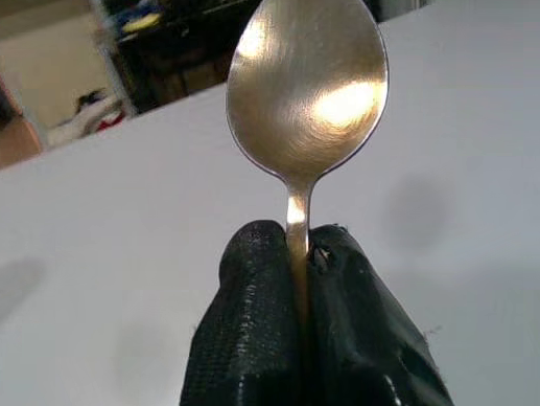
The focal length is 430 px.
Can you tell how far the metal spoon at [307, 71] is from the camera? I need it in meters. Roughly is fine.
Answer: Roughly 0.11 m from the viewpoint.
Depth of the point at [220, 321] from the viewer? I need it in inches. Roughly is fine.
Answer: About 3 in from the camera.
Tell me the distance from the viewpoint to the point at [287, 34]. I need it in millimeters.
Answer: It's roughly 116 mm from the lens.
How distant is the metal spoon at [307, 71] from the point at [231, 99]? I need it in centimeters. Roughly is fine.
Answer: Around 2 cm, point to point.
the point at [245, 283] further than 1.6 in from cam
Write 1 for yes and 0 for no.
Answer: 1
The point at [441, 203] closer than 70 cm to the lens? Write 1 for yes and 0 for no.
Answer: 1
